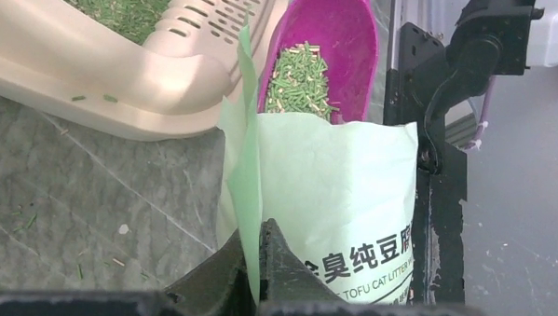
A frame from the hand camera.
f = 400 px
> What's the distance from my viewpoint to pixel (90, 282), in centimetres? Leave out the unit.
26.4
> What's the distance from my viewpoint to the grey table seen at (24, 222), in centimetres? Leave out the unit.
25.9
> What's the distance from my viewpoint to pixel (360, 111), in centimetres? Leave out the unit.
22.1
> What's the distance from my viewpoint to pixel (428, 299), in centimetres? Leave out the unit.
38.9
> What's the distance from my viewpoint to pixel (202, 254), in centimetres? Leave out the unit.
30.6
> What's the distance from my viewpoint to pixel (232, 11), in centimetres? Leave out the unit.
28.5
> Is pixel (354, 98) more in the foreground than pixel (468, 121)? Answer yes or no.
Yes.
